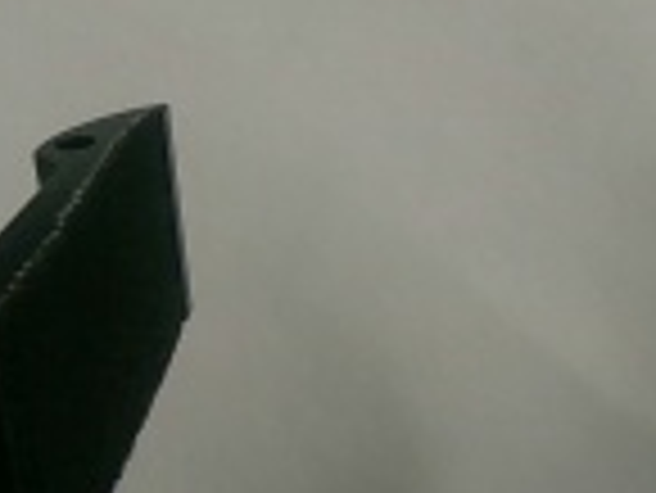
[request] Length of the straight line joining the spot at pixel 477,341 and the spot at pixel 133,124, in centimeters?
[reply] That's roughly 8.0 centimeters.
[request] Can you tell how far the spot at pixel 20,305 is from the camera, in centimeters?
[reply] The camera is 7.5 centimeters from the spot at pixel 20,305.
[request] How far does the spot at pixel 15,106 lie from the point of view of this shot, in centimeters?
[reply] The spot at pixel 15,106 sits about 19.6 centimeters away.
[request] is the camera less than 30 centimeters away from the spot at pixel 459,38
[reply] Yes.
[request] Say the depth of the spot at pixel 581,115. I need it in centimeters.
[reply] Roughly 18.9 centimeters.
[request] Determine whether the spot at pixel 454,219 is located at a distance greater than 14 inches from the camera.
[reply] No.
